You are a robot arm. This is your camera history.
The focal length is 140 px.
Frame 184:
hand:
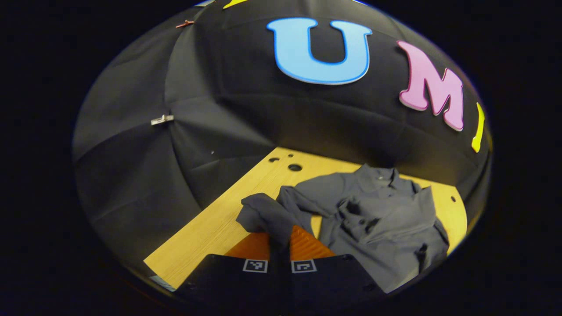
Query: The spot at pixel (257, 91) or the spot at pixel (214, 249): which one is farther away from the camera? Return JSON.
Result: {"estimate": "spot at pixel (257, 91)"}
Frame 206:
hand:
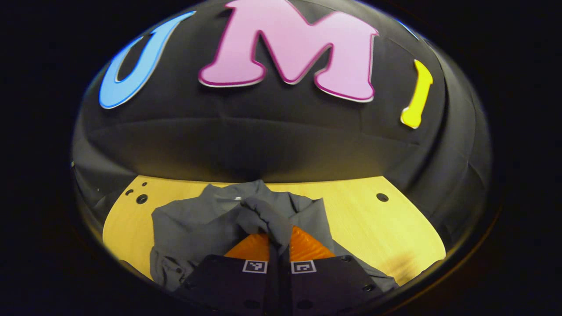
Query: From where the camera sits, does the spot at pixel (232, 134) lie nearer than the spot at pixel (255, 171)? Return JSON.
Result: {"estimate": true}
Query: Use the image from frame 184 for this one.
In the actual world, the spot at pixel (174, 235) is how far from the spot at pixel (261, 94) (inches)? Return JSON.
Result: {"estimate_in": 22.8}
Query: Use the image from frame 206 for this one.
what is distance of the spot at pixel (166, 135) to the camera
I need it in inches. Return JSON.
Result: {"estimate_in": 10.0}
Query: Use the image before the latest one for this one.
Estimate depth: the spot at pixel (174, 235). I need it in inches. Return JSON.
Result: {"estimate_in": 8.5}
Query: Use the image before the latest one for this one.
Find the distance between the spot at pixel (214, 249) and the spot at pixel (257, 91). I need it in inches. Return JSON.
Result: {"estimate_in": 22.2}
